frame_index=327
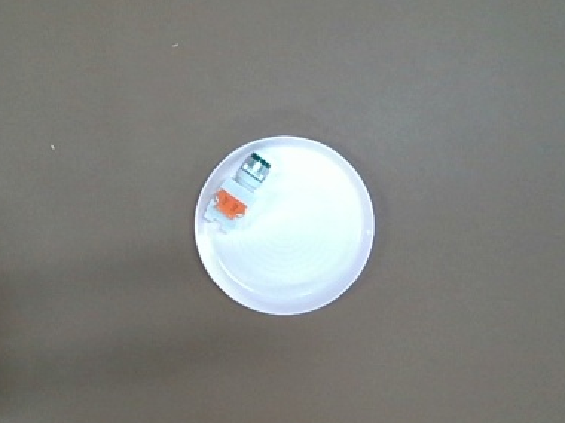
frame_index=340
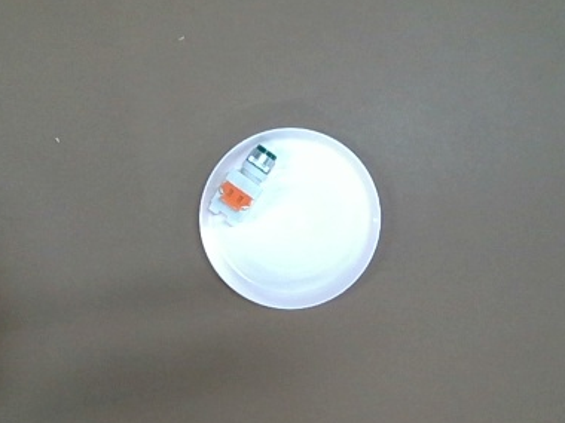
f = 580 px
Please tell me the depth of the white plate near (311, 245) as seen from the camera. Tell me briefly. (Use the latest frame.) Along the camera's viewing axis, the white plate near (311, 245) is 23.8 inches out.
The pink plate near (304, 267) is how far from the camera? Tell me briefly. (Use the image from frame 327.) The pink plate near (304, 267) appears at a camera distance of 24.0 inches.
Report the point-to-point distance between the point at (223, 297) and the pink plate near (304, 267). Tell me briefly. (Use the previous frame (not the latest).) Going straight from the point at (223, 297) to the pink plate near (304, 267) covers 3.6 inches.
